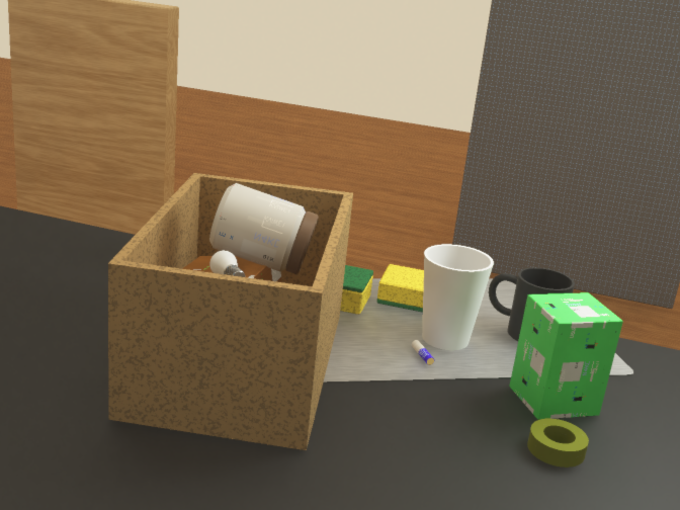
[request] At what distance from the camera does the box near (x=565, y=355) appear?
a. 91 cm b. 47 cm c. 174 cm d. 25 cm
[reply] a.
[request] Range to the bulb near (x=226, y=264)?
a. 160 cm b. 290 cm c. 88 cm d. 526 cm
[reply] c.
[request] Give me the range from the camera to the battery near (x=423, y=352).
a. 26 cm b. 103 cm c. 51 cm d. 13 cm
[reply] b.
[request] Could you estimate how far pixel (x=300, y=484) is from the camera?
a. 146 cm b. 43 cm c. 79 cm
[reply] c.
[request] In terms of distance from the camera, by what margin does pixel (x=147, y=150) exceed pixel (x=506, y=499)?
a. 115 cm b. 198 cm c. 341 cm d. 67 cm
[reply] b.
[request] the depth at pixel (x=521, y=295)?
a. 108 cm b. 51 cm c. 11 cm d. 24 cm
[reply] a.
